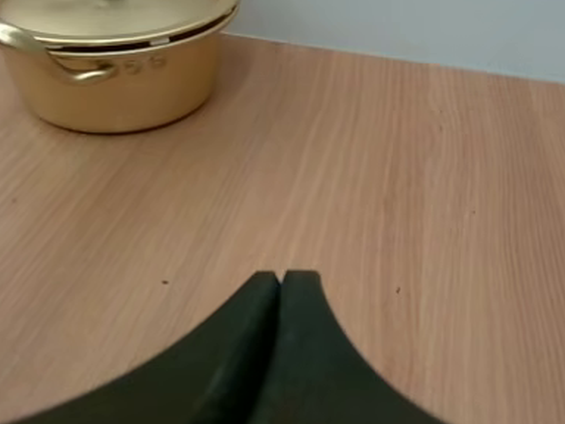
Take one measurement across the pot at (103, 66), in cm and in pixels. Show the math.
True size ~ 13.9 cm
Edges: (4, 61), (239, 6)
Size in the image = sqrt((239 - 4)**2 + (61 - 6)**2) = 241 px
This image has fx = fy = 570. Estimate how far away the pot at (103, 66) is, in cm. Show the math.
Depth = focal length * true size / size in the image = 570 * 13.9 / 241 = 32.9 cm
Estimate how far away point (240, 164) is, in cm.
35.1
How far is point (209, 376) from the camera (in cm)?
6.9
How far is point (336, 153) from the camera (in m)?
0.369
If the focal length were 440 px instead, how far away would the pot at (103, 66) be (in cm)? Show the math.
Depth = focal length * true size / size in the image = 440 * 13.9 / 241 = 25.4 cm
